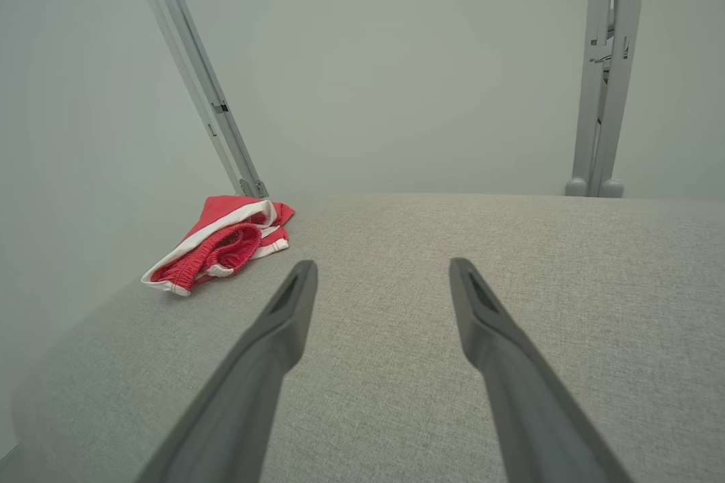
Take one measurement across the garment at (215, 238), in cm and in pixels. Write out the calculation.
Real span: about 21.0 cm
Edge pixels: (145, 273), (284, 204)
Span in the image = sqrt((284 - 145)^2 + (273 - 204)^2) = 155 px
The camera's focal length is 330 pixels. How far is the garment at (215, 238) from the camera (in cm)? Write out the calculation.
Depth = focal length * real span / span in the image = 330 * 21.0 / 155 = 44.7 cm
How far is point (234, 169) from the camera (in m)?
1.07
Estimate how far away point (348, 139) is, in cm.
91.6
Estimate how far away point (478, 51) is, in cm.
66.1
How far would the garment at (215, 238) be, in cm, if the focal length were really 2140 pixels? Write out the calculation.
Depth = focal length * real span / span in the image = 2140 * 21.0 / 155 = 289.9 cm
